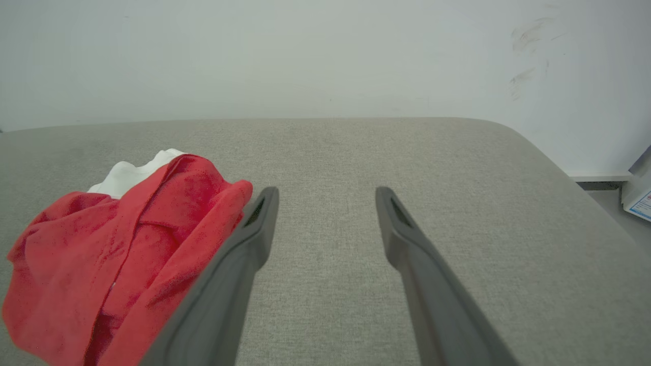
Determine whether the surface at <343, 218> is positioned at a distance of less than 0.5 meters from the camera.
Yep
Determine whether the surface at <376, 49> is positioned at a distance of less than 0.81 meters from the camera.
Yep
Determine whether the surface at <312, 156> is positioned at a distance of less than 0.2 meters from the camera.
Nope
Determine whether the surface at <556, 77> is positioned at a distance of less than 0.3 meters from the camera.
Nope
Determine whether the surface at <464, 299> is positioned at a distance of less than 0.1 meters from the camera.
Yep
